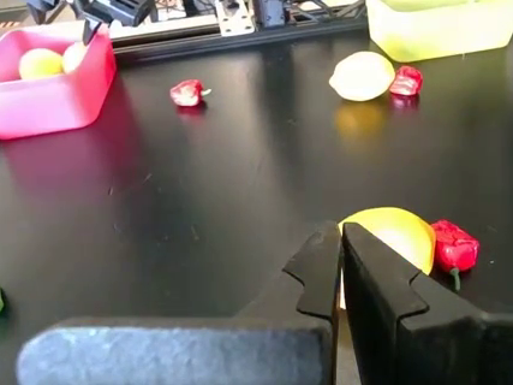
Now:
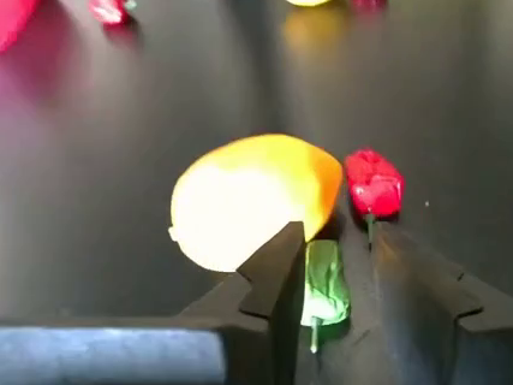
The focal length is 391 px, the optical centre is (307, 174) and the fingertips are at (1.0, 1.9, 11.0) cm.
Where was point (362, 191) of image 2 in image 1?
[450, 251]
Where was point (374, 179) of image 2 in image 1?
[458, 242]
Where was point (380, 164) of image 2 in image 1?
[457, 231]
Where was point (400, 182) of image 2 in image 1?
[477, 245]
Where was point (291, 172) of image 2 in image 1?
[410, 234]
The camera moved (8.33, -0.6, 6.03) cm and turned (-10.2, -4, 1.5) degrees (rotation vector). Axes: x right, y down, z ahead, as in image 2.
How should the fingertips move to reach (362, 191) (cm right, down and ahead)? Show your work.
Match in image 1: (450, 251)
Lens distortion: small
With the camera's turn undone = (450, 251) rotated by (10.2, 4, -1.5) degrees = (480, 177)
Disparity in x = 480 - 362 = 118 px
Pixels from centre = 480 - 307 = 173 px
Depth = (focal length * move right - pixels from centre * move ahead) / disparity = (391 * 8.33 - 173 * 6.03) / 118 = (3257.03 - 1043.19) / 118 = 2213.84 / 118 = 18.8 cm
Right of the camera = (x - centre x) * depth / focal length = (362 - 307) * 18.8 / 391 = 2.6 cm
Down from the camera = (y - centre y) * depth / focal length = (191 - 174) * 18.8 / 391 = 0.8 cm
From the fingertips = (right, down, depth) - fingertips = (2.6, 0.8, 18.8) - (1.0, 1.9, 11.0) = (1.6, -1.1, 7.8) cm
If I closed now, would that point be between the fingertips? no
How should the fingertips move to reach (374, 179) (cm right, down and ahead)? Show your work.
Match in image 1: (458, 242)
Lens distortion: small
With the camera's turn undone = (458, 242) rotated by (10.2, 4, -1.5) degrees = (489, 168)
Disparity in x = 489 - 374 = 115 px
Pixels from centre = 489 - 307 = 182 px
Depth = (focal length * move right - pixels from centre * move ahead) / disparity = (391 * 8.33 - 182 * 6.03) / 115 = (3257.03 - 1097.46) / 115 = 2159.57 / 115 = 18.8 cm
Right of the camera = (x - centre x) * depth / focal length = (374 - 307) * 18.8 / 391 = 3.2 cm
Down from the camera = (y - centre y) * depth / focal length = (179 - 174) * 18.8 / 391 = 0.2 cm
From the fingertips = (right, down, depth) - fingertips = (3.2, 0.2, 18.8) - (1.0, 1.9, 11.0) = (2.2, -1.7, 7.8) cm
If I closed now, would that point be between the fingertips? no
